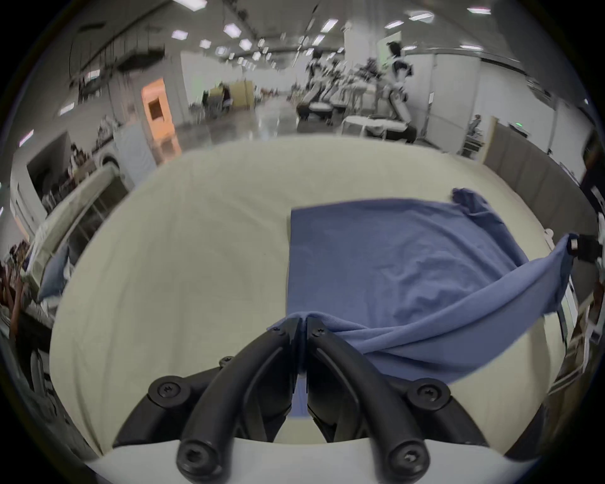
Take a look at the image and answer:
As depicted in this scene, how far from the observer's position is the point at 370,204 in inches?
12.87

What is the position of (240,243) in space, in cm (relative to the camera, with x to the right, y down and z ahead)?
(-10.1, 0.1, 28.2)

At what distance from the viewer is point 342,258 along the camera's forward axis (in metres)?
0.253

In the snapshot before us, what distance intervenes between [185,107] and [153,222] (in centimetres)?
712.3

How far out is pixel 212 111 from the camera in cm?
440.2

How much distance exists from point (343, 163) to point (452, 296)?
17.67 inches

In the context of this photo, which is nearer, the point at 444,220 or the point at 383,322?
the point at 383,322

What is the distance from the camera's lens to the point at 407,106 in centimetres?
256.2

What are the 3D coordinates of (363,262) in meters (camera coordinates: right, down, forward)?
(0.088, 0.028, 0.248)

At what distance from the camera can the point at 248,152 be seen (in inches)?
23.55

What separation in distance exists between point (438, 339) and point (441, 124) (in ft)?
11.342

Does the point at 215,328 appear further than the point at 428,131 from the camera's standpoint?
No

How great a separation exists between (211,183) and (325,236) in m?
0.364

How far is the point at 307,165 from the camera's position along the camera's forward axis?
483 millimetres

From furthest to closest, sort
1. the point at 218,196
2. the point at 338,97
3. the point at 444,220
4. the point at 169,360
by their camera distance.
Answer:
1. the point at 338,97
2. the point at 218,196
3. the point at 444,220
4. the point at 169,360

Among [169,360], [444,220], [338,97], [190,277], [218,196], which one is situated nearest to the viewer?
[169,360]

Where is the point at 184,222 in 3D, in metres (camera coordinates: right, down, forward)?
(-0.254, -0.043, 0.328)

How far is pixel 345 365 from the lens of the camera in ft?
0.216

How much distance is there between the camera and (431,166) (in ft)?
1.767

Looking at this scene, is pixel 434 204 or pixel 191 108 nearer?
pixel 434 204

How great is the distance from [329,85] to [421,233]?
513.9 centimetres

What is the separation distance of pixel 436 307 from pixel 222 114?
726.3 cm

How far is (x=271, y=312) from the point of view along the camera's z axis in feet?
0.671
